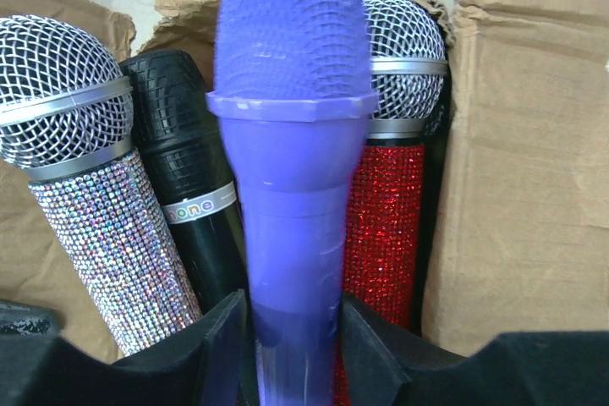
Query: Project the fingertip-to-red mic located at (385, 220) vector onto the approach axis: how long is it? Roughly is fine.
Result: 18 mm.
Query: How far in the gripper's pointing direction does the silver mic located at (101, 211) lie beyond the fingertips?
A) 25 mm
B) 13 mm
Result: B
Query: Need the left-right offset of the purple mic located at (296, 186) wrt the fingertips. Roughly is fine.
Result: Right: 2 mm.
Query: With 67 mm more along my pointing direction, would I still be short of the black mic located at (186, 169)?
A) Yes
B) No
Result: B
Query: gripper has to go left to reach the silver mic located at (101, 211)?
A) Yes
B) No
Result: A
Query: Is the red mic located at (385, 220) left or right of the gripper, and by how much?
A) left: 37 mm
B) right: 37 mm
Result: B
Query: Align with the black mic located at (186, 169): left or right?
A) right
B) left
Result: B
